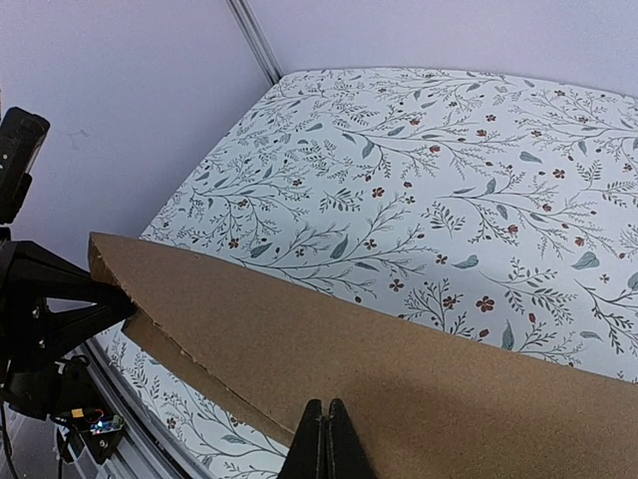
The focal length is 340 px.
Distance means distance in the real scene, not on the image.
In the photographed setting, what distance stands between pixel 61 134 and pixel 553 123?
0.779m

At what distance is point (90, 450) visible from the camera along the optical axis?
1.047ft

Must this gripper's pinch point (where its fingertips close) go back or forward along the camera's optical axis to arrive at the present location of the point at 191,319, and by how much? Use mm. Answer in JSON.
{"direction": "forward", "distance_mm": 32}

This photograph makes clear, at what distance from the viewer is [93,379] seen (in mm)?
400

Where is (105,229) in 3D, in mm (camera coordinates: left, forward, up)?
(408, 557, 16)

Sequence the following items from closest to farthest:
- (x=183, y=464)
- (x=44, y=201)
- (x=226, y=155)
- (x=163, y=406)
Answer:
(x=183, y=464), (x=163, y=406), (x=44, y=201), (x=226, y=155)

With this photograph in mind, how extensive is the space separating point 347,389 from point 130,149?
24.95 inches

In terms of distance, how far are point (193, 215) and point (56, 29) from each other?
16.62 inches

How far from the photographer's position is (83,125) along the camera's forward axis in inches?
18.76

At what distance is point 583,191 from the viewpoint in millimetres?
314

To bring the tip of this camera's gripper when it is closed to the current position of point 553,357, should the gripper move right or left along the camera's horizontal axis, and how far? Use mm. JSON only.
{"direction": "right", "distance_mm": 204}

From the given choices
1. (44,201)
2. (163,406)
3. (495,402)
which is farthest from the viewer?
(44,201)

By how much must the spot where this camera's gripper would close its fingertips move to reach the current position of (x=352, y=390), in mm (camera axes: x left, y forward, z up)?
(-9, 5, 5)

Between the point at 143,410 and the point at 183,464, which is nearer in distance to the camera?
the point at 183,464

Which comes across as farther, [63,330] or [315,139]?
[315,139]

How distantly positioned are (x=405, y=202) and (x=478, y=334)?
0.601ft

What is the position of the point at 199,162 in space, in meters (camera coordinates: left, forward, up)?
(0.264, 0.704, 0.165)

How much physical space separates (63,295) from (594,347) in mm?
398

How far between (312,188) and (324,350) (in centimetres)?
38.0

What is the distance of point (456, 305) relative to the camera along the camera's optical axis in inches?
11.98

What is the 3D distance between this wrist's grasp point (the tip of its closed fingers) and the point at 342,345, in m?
0.025

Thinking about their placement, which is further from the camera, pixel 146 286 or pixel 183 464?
pixel 183 464

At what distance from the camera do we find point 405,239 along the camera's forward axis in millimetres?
370

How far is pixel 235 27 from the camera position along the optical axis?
670mm

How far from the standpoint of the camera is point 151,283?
142 mm

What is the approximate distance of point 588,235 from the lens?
28.4cm

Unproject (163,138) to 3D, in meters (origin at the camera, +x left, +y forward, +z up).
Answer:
(0.316, 0.619, 0.200)
